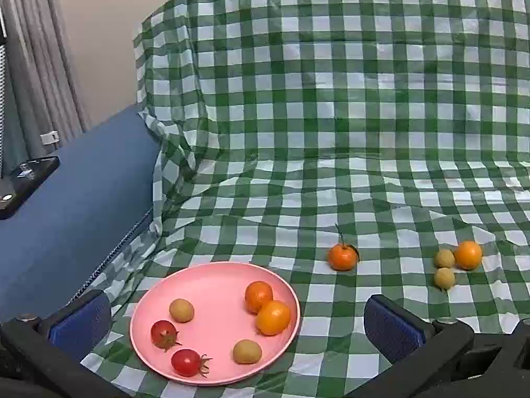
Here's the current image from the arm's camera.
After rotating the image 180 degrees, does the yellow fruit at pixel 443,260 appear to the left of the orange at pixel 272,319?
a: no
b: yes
b
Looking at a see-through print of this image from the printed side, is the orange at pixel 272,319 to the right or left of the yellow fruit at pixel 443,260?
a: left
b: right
a
